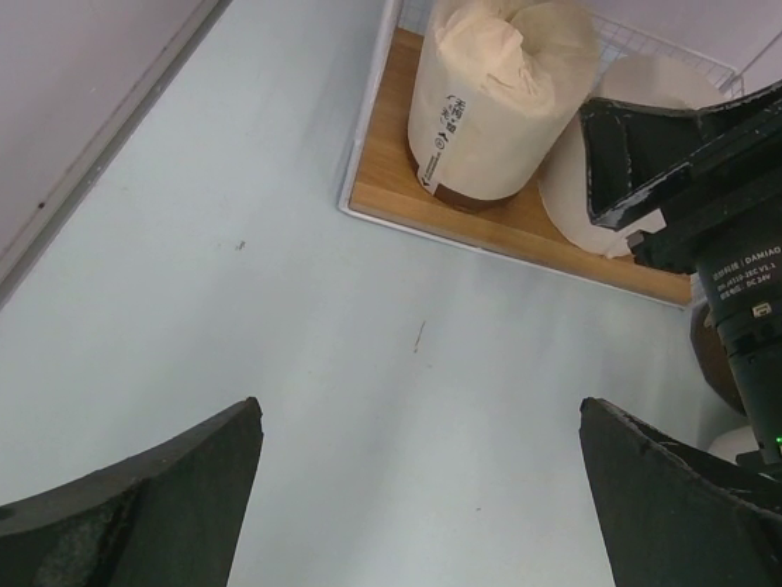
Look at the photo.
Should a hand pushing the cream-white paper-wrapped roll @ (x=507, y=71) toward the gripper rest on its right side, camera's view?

yes

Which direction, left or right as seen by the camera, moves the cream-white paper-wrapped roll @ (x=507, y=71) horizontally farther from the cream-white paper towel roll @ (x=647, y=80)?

left

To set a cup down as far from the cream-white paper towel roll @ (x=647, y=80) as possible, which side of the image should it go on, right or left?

left

